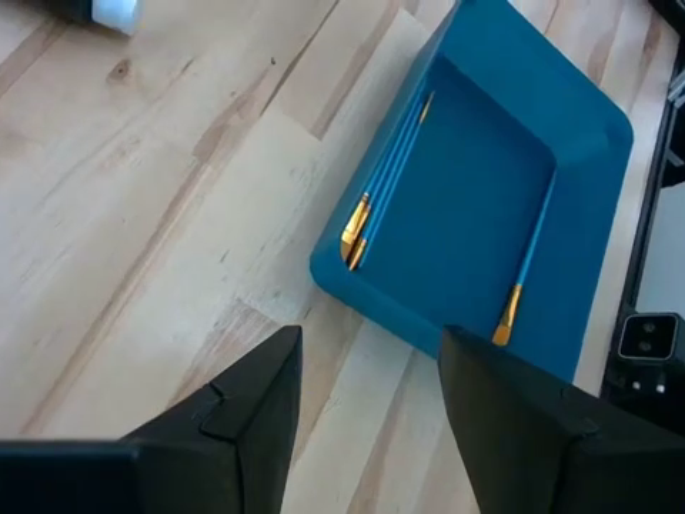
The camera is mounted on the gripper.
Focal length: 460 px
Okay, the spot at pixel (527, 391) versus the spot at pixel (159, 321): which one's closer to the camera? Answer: The spot at pixel (527, 391).
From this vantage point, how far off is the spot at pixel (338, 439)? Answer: 29.5 centimetres.
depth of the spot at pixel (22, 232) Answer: 24.1 centimetres.
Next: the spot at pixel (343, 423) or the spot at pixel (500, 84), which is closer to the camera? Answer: The spot at pixel (343, 423).
